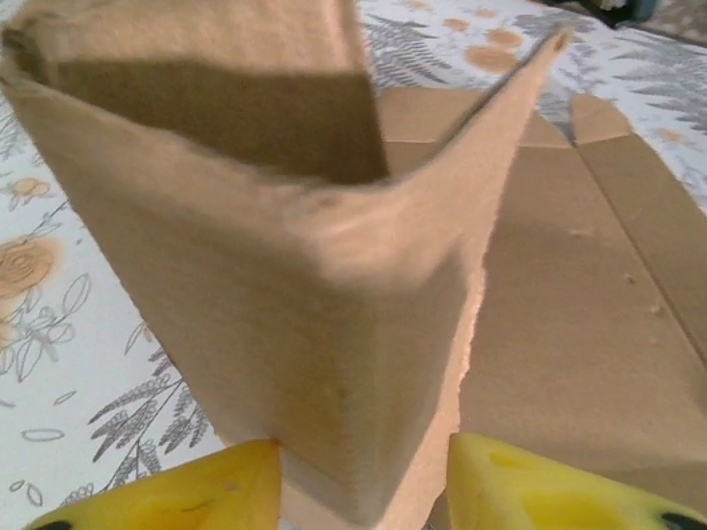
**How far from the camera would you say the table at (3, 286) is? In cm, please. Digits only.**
20.6

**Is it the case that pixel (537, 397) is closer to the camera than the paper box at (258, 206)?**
no

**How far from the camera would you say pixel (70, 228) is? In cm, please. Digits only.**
23.0

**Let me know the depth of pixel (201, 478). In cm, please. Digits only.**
7.5

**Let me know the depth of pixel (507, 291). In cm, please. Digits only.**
22.8

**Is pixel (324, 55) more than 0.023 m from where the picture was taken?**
yes

